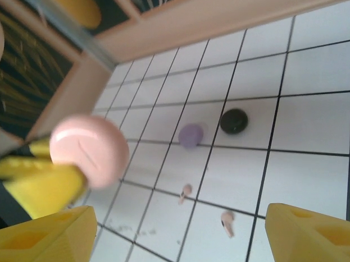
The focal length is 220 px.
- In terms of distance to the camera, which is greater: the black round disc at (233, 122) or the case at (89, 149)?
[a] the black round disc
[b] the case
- a
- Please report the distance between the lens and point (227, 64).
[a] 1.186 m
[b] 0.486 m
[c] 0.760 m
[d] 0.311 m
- b
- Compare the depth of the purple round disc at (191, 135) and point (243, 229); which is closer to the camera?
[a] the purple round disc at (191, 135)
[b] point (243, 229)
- b
